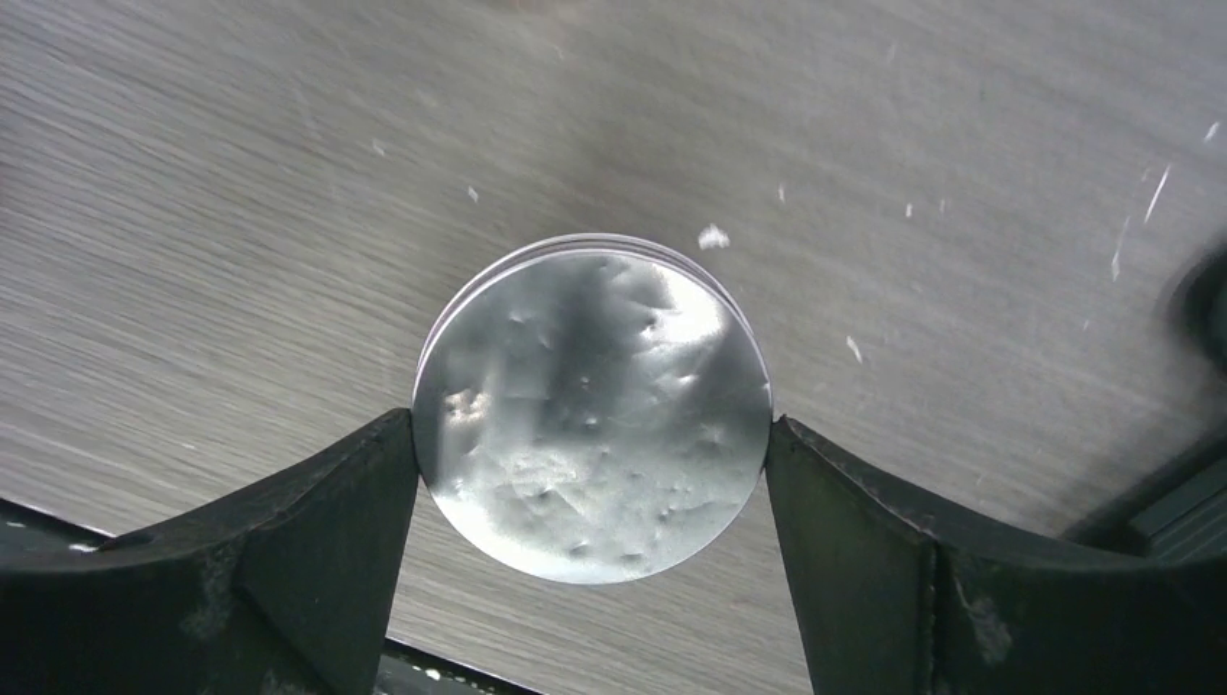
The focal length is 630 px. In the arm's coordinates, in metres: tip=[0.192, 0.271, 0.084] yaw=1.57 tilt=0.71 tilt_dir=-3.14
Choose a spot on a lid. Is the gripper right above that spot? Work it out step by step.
Lid: at (586, 362)
Where the gripper would land: (593, 431)
Gap right in the image ≈ -0.001 m
Gap up in the image ≈ 0.019 m
Image right, in the arm's axes = (cos(yaw), sin(yaw)) = (cos(1.57), sin(1.57)) = (0.001, 1.000)
Image up, in the arm's axes = (-sin(yaw), cos(yaw)) = (-1.000, 0.001)
Move = gap right × image right + gap up × image up = -0.001 × (0.001, 1.000) + 0.019 × (-1.000, 0.001) = (-0.019, -0.001) m
New position = tip + move = (0.192, 0.271) + (-0.019, -0.001) = (0.173, 0.270) m
Distance to move = √((-0.019)² + (-0.001)²) = 0.019 m
Lined up (within 0.02 m)? 0.019 < 0.02, so yes
